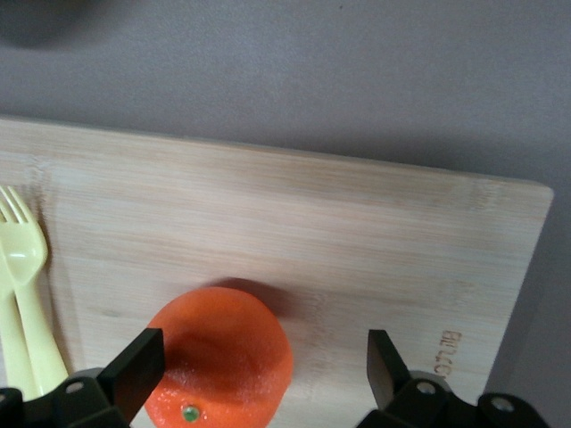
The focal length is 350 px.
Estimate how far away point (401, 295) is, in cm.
18.5
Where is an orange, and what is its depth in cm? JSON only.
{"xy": [219, 358], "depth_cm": 14.6}
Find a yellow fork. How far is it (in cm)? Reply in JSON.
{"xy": [22, 267], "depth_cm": 19.3}
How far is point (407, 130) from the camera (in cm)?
17.3
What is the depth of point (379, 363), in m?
0.131
